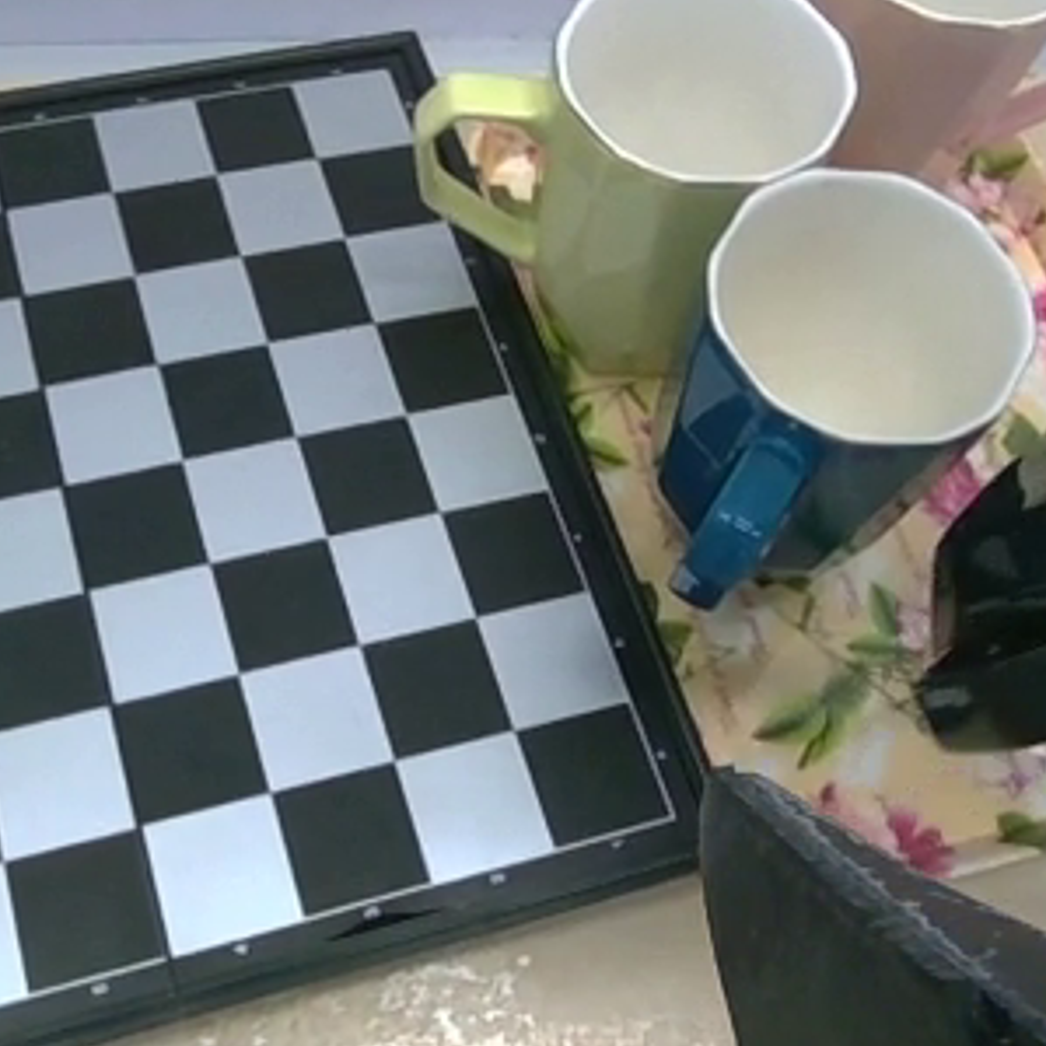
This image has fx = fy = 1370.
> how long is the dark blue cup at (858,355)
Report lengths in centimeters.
11.1 centimetres
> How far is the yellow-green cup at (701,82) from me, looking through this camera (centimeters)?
39.7 centimetres
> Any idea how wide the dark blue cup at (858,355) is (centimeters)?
7.1 centimetres
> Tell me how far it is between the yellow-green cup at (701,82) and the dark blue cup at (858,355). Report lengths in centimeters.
9.5 centimetres
